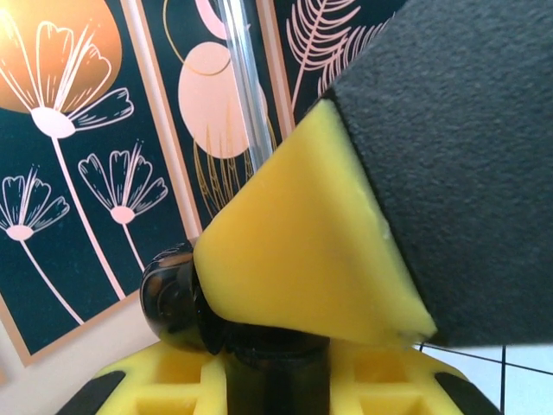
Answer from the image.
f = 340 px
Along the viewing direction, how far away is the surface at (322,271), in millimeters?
~48 mm.
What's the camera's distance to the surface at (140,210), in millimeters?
~603 mm.
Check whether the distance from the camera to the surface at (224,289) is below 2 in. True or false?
False.
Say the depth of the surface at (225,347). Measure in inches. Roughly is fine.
~3 in.
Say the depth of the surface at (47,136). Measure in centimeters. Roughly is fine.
~48 cm.
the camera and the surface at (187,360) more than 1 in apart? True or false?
True.
